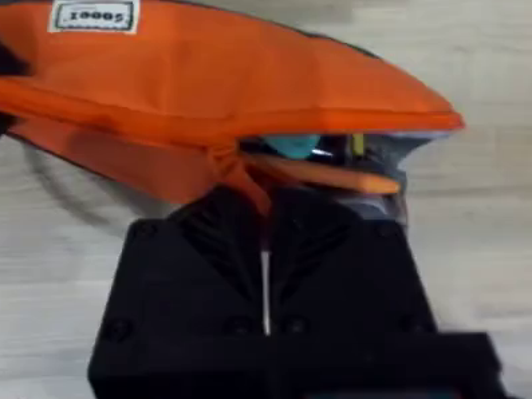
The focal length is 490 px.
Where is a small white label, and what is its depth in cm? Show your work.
Position in the image: (105, 14)
Edge pixels: (51, 15), (138, 15)
Apparent size = 138 − 51 = 87 px
True size ≈ 3.7 cm
Depth = focal length × true size / apparent size = 490 × 3.7 / 87 = 20.8 cm
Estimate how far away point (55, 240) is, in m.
0.28
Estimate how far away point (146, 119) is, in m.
0.19
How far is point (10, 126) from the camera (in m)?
0.18
